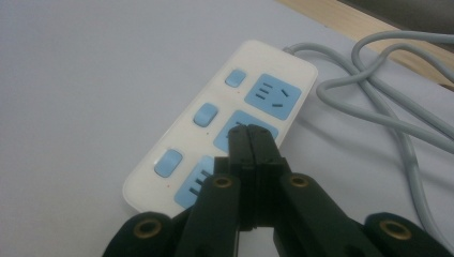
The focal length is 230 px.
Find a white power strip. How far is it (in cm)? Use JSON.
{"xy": [254, 93], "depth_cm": 17.7}
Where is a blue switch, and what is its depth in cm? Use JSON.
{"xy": [206, 115], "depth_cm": 16.4}
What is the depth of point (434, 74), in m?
0.245
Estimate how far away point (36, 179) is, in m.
0.168
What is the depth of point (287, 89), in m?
0.180
